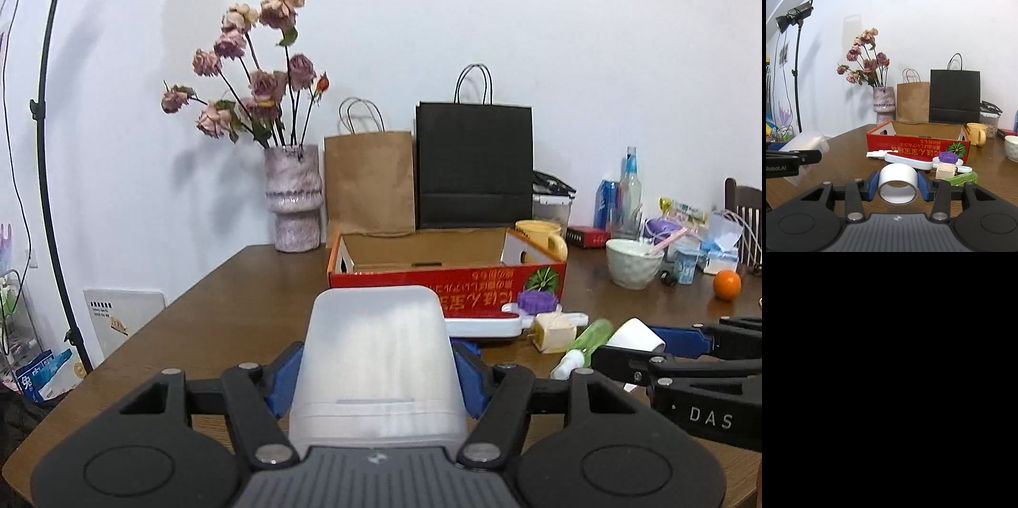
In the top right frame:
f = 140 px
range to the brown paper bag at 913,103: 31 inches
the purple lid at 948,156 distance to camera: 14 inches
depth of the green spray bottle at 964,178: 10 inches
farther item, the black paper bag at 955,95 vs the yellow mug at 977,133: the black paper bag
